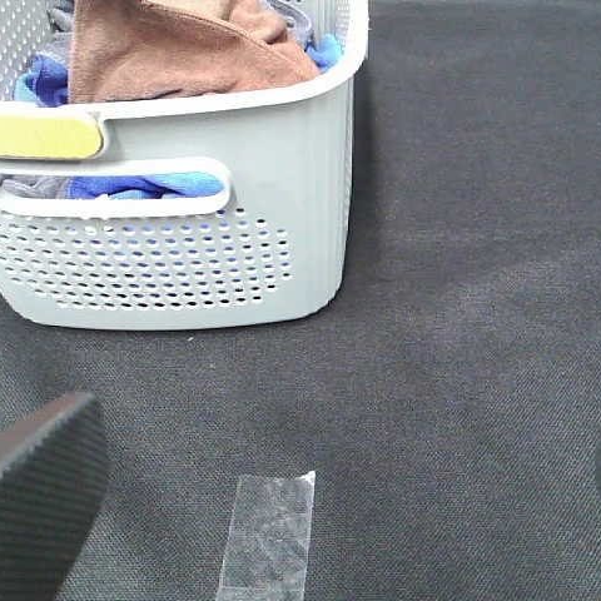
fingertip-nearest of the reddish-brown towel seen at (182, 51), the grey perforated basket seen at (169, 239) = grey perforated basket
